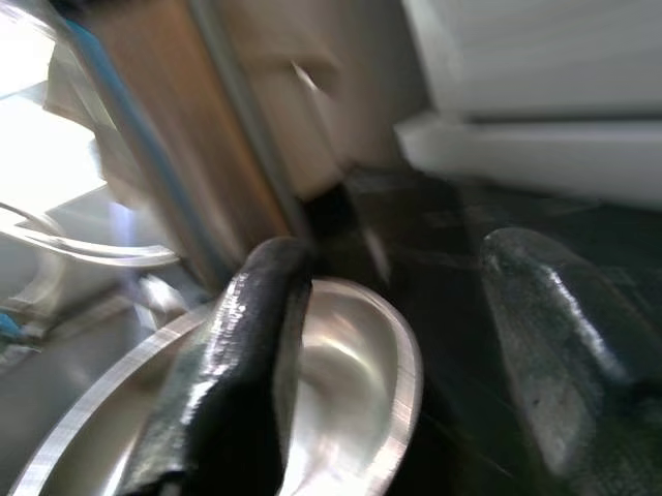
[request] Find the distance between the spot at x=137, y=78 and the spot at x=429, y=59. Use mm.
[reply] Approx. 271 mm.
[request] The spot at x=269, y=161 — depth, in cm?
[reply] Approx. 33 cm.
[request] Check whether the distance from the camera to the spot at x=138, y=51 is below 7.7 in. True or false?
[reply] False.
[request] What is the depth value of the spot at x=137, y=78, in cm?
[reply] Approx. 28 cm.
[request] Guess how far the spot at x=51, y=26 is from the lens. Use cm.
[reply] Approx. 26 cm.
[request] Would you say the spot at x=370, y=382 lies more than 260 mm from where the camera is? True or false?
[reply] False.
